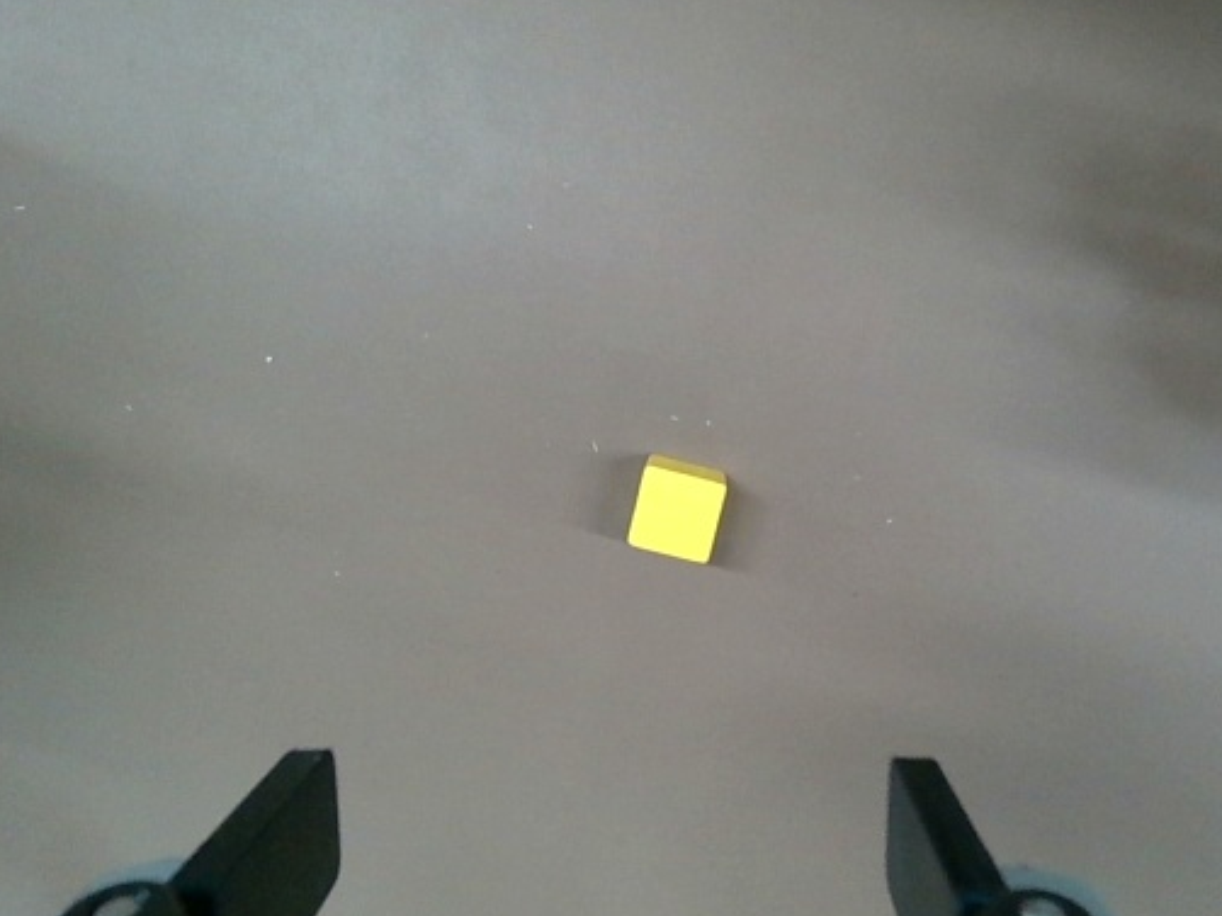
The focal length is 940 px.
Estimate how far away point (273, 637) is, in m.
0.63
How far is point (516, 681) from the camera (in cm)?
62.3
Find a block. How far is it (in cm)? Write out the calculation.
Pixel: (681, 511)
Opposite edges: (666, 556), (689, 464)
Size in pixels = √((689 - 666)² + (556 - 464)²) = 95 px
Physical size ≈ 5.6 cm
Distance from the camera = focal length · physical size / size in pixels = 940 · 5.6 / 95 = 55.4 cm
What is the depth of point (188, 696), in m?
0.64
